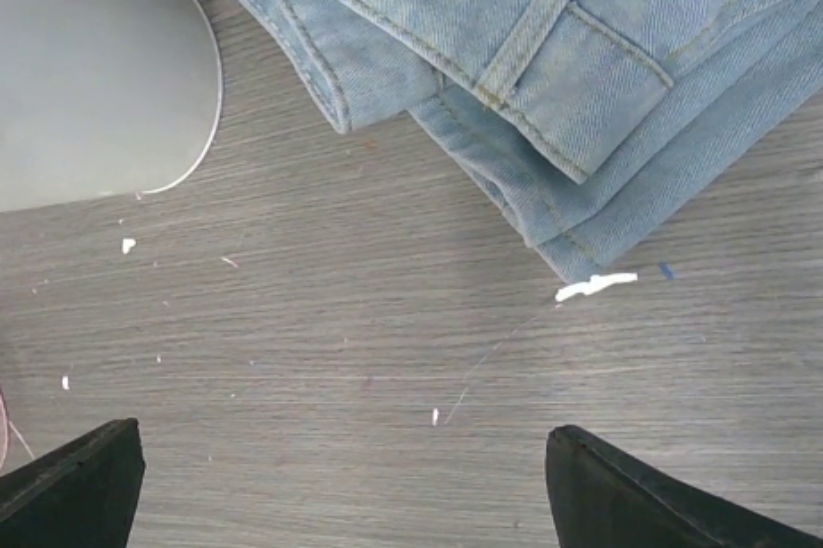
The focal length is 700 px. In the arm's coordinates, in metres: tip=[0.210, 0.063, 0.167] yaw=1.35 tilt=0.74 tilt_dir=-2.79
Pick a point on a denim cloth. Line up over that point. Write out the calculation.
Denim cloth: pixel (597, 59)
Spot straight below the gripper: (515, 302)
Offset right in the image ≈ 0.029 m
Offset up in the image ≈ 0.086 m
Image right, in the arm's axes = (cos(yaw), sin(yaw)) = (cos(1.35), sin(1.35)) = (0.219, 0.976)
Image up, in the arm's axes = (-sin(yaw), cos(yaw)) = (-0.976, 0.219)
Move = offset right × image right + offset up × image up = 0.029 × (0.219, 0.976) + 0.086 × (-0.976, 0.219) = (-0.078, 0.047) m
Goal = tip + move = (0.210, 0.063) + (-0.078, 0.047) = (0.132, 0.110) m
Distance to move = √((-0.078)² + 0.047²) = 0.091 m
Already lined up (within 0.02 m)? 0.091 ≥ 0.02, so no
